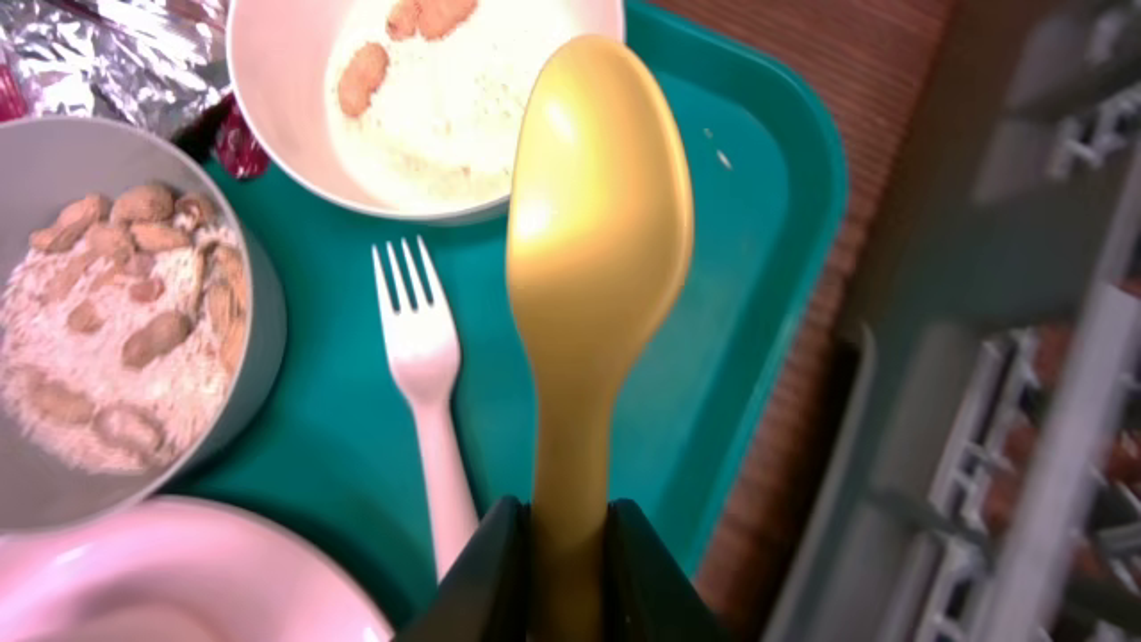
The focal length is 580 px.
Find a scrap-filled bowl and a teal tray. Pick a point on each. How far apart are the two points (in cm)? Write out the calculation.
Scrap-filled bowl: pixel (145, 304), depth ≈ 19.7 cm
Teal tray: pixel (318, 469), depth ≈ 20.2 cm
Difference in the image plane ≈ 8.2 cm
Depth difference = 20.2 - 19.7 = 0.5 cm
Total distance = sqrt(difference in the image plane^2 + depth difference^2) = sqrt(8.2^2 + 0.5^2) = 8.2 cm
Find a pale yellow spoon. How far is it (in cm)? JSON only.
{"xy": [599, 225], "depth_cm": 9.4}
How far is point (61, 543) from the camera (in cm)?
18.6
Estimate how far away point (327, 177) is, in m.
0.18
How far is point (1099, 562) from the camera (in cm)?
18.5
